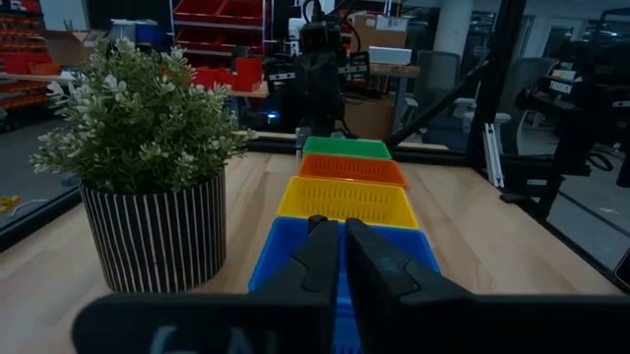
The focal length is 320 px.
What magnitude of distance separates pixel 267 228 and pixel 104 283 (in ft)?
0.65

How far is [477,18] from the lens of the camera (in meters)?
3.58

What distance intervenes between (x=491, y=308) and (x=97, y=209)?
32.7cm

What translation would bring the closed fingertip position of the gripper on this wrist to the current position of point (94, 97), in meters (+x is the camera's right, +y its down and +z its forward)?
(-0.175, -0.080, 0.123)

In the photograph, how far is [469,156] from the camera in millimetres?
765

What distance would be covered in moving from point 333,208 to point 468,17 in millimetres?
4027

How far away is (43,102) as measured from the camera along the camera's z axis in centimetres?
312.2

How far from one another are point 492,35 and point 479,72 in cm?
7.3

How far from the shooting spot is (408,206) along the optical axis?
370mm

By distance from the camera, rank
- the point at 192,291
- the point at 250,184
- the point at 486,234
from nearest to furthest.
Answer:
the point at 192,291 < the point at 486,234 < the point at 250,184

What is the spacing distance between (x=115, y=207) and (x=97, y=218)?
0.098 feet

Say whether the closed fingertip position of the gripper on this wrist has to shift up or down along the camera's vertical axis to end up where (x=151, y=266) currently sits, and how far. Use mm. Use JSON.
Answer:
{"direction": "down", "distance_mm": 64}

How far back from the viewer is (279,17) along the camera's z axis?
3.01m

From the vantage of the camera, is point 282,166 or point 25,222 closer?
point 25,222

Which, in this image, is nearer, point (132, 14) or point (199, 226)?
point (199, 226)

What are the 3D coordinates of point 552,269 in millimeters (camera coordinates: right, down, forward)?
(307, 117, 411)

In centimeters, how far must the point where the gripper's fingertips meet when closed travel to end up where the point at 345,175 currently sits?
38.6

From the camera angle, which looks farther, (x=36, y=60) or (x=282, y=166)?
(x=36, y=60)

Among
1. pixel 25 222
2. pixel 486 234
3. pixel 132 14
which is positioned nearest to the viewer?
pixel 25 222

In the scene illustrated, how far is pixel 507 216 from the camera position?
0.55 metres

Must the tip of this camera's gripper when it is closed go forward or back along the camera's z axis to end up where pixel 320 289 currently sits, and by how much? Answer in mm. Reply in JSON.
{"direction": "back", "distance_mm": 49}

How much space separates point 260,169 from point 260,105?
5.357 ft

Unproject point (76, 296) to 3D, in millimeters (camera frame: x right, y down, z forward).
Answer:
(-238, 115, 311)

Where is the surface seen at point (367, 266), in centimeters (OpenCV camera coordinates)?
(1.2, 2.2, 7.9)

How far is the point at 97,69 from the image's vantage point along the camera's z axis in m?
0.26

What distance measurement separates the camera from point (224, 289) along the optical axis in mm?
334

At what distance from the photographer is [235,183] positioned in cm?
59.4
